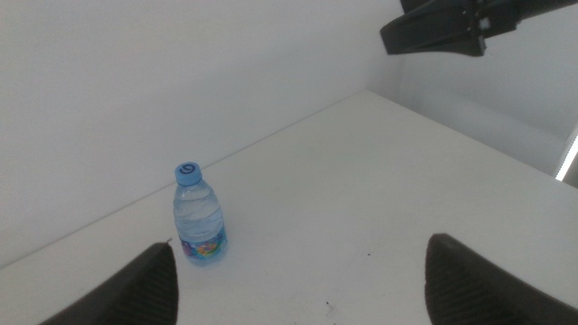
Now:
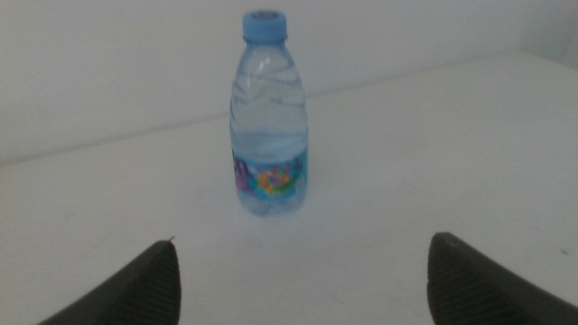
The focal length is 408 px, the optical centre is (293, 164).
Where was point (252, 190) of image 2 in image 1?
[195, 255]
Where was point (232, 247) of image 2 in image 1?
[189, 292]
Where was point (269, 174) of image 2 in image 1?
[204, 246]
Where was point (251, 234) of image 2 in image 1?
[199, 280]
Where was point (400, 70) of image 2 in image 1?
[283, 125]
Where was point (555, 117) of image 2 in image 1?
[380, 154]
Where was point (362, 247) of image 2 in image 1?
[264, 275]
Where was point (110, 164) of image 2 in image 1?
[93, 246]
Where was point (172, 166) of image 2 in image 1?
[136, 240]
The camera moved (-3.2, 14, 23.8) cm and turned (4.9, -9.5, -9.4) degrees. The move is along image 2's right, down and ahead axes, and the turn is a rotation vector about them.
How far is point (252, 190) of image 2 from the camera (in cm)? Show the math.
Match in image 1: (195, 255)
Lens distortion: small
With the camera's turn undone = (195, 255) rotated by (-4.9, 9.5, 9.4) degrees = (247, 277)
Disparity in y = 277 - 190 = 87 px
Pixels from centre = 277 - 164 = 113 px
Depth = (focal length * move down - pixels from centre * move ahead) / disparity = (408 * 14 - 113 * 23.8) / 87 = (5712 - 2689.4) / 87 = 3022.6 / 87 = 34.7 cm
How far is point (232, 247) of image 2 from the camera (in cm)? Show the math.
Match in image 1: (189, 292)
Lens distortion: small
With the camera's turn undone = (189, 292) rotated by (-4.9, 9.5, 9.4) degrees = (234, 313)
Disparity in y = 313 - 247 = 66 px
Pixels from centre = 313 - 164 = 149 px
Depth = (focal length * move down - pixels from centre * move ahead) / disparity = (408 * 14 - 149 * 23.8) / 66 = (5712 - 3546.2) / 66 = 2165.8 / 66 = 32.8 cm
